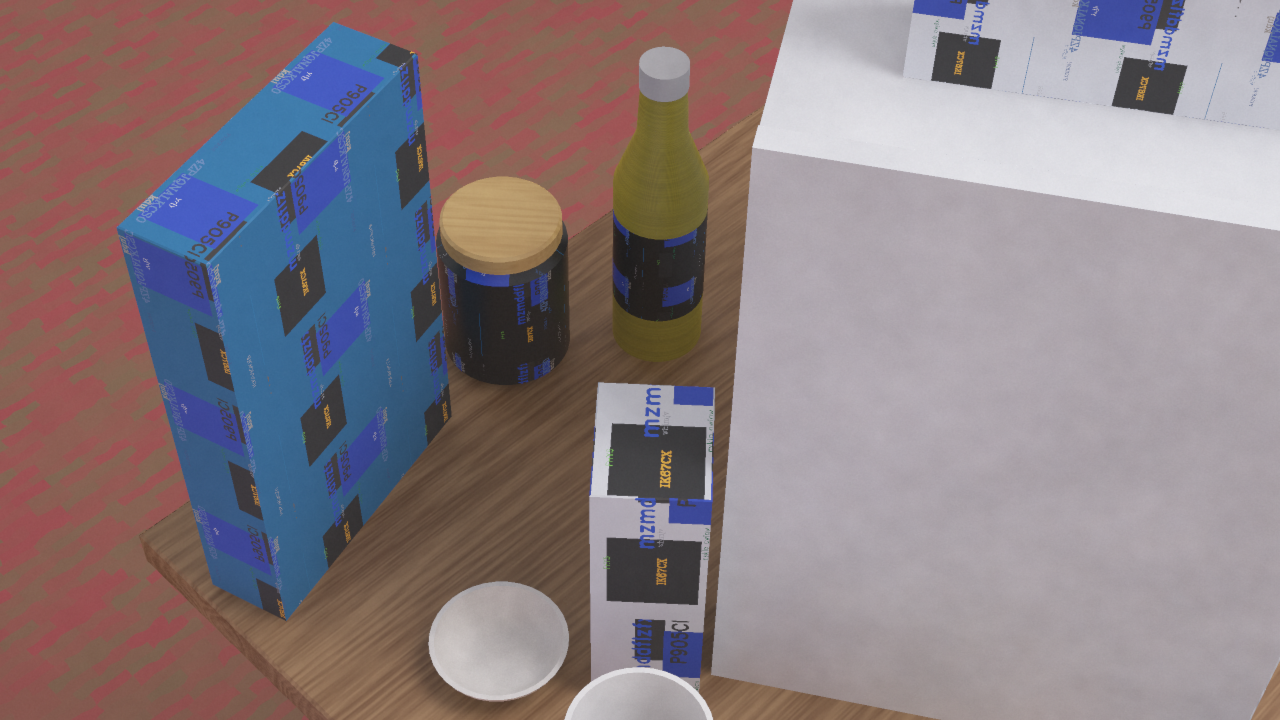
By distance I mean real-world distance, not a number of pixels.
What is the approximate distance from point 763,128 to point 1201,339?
0.21 metres

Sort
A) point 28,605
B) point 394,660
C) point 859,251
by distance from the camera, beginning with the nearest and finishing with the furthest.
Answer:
point 859,251 → point 394,660 → point 28,605

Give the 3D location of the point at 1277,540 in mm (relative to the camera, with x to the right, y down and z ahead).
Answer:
(305, 86, 907)

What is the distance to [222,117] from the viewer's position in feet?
9.18

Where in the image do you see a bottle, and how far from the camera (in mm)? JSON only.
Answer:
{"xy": [660, 218], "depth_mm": 1164}

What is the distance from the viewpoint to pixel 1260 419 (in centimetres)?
84.8

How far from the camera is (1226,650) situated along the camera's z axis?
3.211 feet

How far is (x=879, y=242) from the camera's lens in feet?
2.69

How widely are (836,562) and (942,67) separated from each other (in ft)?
0.97

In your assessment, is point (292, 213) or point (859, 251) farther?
point (292, 213)

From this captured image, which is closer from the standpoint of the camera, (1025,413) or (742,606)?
(1025,413)

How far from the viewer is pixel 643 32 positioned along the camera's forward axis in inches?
115.82

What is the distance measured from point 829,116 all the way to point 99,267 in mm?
1960

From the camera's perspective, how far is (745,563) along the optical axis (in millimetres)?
1014

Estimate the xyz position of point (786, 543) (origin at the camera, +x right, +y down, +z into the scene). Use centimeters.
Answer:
(7.7, 9.6, 99.3)

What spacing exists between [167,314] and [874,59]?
1.227 feet

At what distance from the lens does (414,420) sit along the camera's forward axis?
1.18 m

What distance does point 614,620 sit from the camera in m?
1.03
